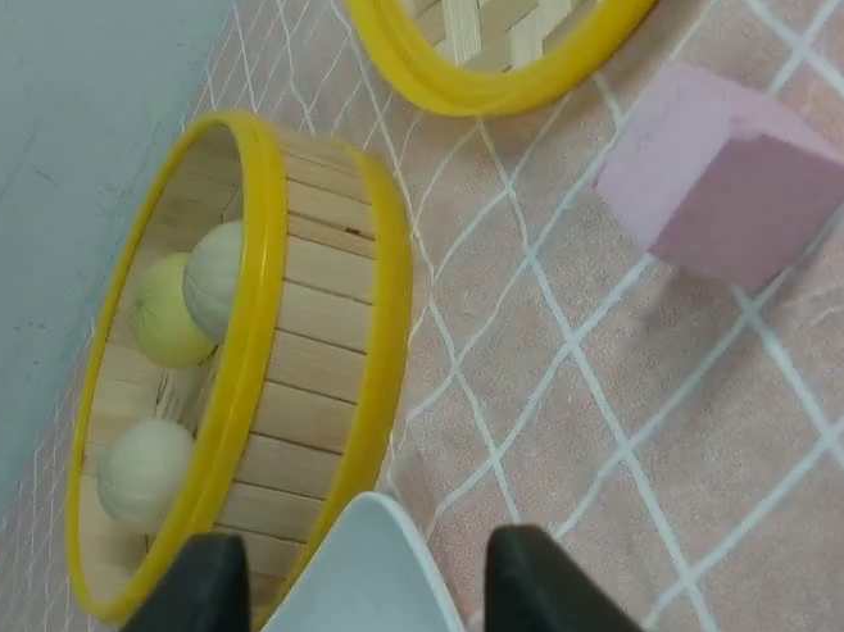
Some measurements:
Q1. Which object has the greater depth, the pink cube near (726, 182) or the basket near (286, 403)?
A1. basket

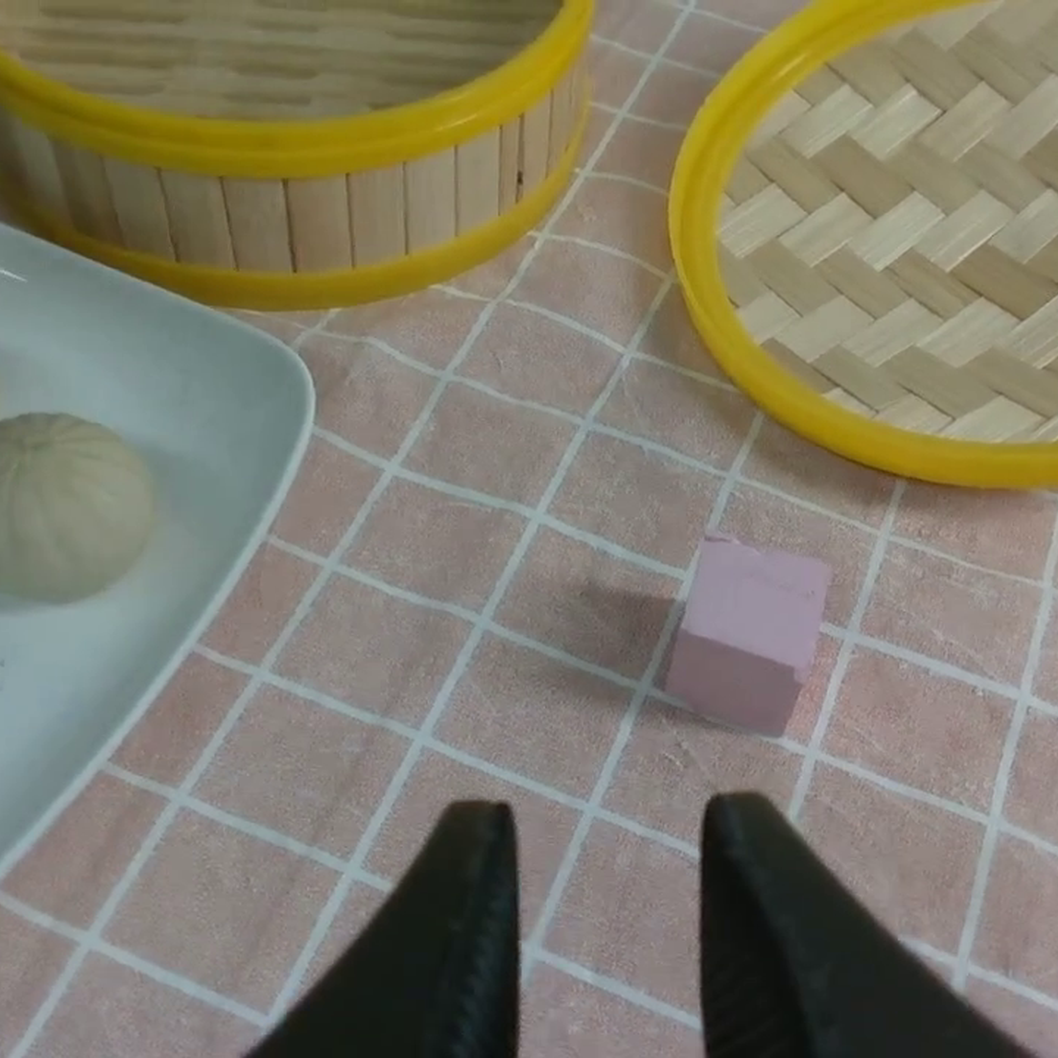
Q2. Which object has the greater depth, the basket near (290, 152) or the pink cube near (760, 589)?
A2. basket

